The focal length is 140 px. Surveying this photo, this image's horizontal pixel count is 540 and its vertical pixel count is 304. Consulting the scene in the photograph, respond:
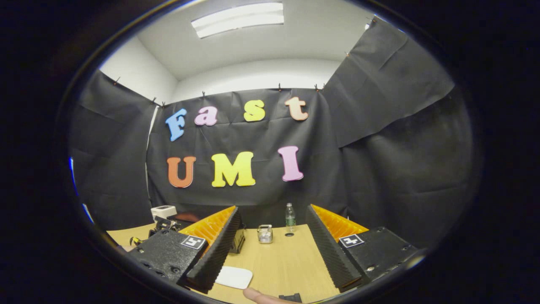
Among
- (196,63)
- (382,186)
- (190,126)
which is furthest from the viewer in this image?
(196,63)

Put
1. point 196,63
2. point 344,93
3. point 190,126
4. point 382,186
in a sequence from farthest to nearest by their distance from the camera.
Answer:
point 196,63, point 190,126, point 344,93, point 382,186

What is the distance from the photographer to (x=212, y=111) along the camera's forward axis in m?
1.192

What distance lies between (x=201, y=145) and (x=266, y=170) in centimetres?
63.5

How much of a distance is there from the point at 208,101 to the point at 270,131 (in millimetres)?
782

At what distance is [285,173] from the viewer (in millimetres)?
1034

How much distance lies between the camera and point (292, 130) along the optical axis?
116.0cm

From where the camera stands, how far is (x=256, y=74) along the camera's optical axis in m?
1.859

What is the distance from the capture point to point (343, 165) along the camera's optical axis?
1004mm

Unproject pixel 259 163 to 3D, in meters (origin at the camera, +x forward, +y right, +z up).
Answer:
(1.074, -0.090, -0.078)

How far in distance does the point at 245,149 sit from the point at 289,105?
0.641m

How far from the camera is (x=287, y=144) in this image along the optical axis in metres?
1.115

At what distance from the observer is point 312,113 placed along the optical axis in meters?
1.194

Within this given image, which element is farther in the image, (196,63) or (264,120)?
(196,63)

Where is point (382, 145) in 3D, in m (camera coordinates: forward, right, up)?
(0.576, 0.631, 0.058)

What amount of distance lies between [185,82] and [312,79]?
2.423m

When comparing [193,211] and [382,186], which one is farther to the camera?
[193,211]

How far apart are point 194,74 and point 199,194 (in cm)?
266.9

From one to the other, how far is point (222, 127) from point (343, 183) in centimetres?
118.0

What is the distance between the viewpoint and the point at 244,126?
116.9 centimetres

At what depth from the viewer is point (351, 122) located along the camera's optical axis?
0.858m

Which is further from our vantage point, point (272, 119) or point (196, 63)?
point (196, 63)

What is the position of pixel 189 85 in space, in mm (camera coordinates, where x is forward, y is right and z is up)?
(1905, -1539, 1480)
